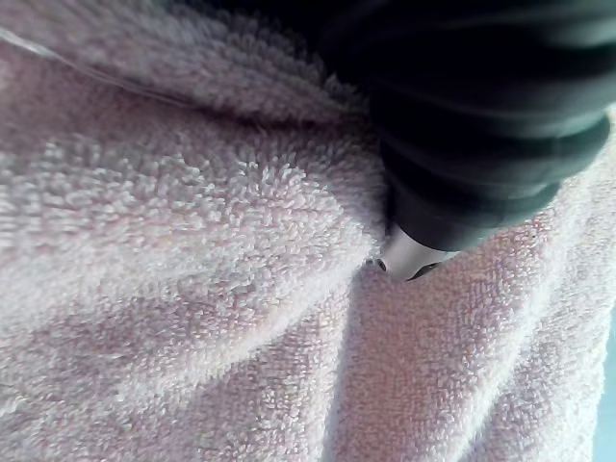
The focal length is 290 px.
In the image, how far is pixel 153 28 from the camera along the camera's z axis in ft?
0.197

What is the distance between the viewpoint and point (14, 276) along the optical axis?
6.4 cm

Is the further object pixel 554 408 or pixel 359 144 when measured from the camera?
pixel 554 408

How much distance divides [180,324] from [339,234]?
45 mm

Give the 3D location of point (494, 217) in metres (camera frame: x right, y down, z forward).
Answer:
(0.041, -0.005, 0.068)

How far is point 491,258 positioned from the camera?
9.4 cm

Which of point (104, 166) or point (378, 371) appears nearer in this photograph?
point (104, 166)

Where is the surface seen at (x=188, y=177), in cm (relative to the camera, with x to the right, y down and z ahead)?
(-3.1, -1.5, 6.8)

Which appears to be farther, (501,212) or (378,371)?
(378,371)

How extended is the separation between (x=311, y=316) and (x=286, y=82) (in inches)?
2.48

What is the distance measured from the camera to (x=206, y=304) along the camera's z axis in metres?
0.072

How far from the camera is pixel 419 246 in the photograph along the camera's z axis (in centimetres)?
7.2

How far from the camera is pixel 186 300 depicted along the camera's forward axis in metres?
0.072

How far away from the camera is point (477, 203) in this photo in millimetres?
66

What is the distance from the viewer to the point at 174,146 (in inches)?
2.70

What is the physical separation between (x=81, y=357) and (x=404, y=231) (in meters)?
0.086

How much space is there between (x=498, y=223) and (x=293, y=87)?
0.059 m

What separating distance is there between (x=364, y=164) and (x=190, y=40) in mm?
47

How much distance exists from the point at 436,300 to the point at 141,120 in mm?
98

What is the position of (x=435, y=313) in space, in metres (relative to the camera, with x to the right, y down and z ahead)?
(0.039, 0.025, 0.096)

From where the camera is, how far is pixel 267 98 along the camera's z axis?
7.1 centimetres
